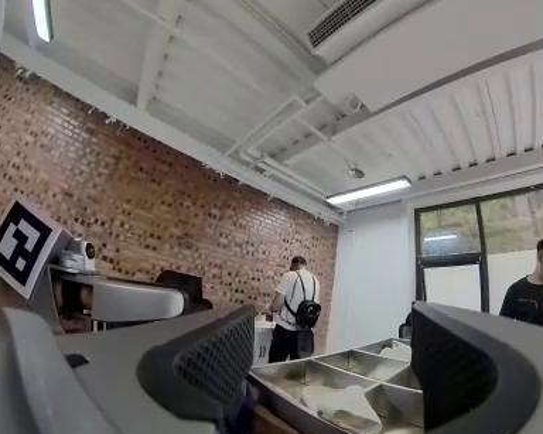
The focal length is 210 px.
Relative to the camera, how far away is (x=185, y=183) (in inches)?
100.27

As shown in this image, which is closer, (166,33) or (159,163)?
(166,33)

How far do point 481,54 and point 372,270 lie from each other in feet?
10.36

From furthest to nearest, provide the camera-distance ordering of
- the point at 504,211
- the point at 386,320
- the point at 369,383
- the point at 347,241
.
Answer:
the point at 347,241
the point at 386,320
the point at 504,211
the point at 369,383

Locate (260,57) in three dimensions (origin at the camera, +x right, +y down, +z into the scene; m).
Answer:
(-0.163, -1.332, 1.552)

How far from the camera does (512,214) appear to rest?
5.373 feet

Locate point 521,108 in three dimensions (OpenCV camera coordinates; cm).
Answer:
(226.0, -100.0, 93.6)

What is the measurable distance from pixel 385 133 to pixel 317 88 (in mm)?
1116

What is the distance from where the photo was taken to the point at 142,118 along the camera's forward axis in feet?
7.30

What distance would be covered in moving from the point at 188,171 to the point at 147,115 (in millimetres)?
811

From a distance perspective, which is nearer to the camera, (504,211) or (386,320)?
(504,211)

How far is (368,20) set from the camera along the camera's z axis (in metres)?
0.78

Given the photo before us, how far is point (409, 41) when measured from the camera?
77.8 centimetres

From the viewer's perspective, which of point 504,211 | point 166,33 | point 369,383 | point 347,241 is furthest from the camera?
point 347,241

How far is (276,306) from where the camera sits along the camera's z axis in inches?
87.31

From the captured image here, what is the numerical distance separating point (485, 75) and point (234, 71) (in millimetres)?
1925

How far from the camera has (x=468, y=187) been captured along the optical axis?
2117 millimetres

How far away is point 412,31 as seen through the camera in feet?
2.37

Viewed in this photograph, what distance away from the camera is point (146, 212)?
2282 mm

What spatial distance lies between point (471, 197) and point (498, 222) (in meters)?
0.53

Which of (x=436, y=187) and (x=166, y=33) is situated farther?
(x=436, y=187)

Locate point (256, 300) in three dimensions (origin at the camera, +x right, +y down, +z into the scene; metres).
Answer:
(-0.227, 1.114, 2.873)

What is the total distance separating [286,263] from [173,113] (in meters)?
2.54
